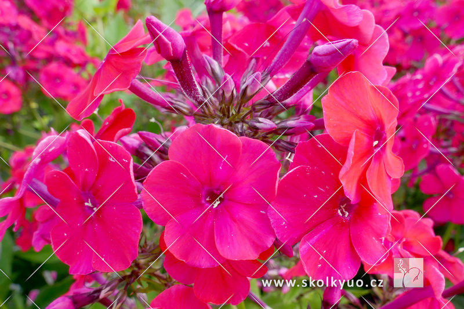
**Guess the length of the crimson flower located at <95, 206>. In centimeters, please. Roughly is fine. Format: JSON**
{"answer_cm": 3}

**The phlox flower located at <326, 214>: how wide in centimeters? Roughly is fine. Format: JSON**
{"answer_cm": 3}

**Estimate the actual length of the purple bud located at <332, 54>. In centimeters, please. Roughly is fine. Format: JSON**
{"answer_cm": 1}

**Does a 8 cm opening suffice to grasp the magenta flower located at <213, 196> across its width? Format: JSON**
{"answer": true}

